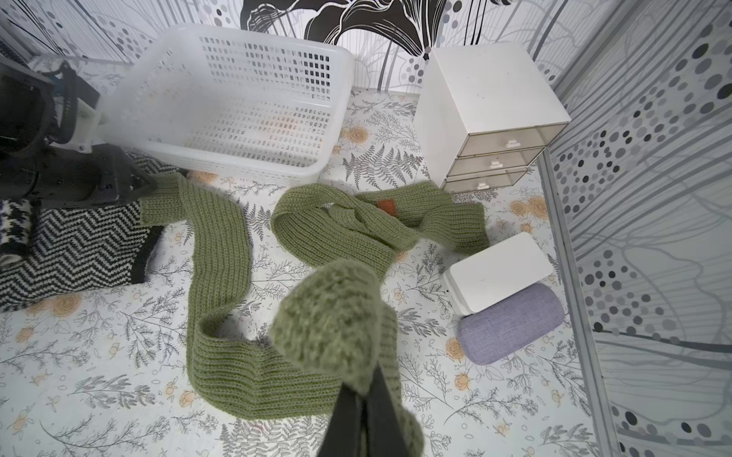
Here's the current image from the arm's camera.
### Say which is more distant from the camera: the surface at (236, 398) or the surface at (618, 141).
the surface at (618, 141)

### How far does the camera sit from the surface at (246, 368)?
14 inches

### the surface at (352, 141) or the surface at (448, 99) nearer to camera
the surface at (448, 99)

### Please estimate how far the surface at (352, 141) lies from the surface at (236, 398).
17 inches

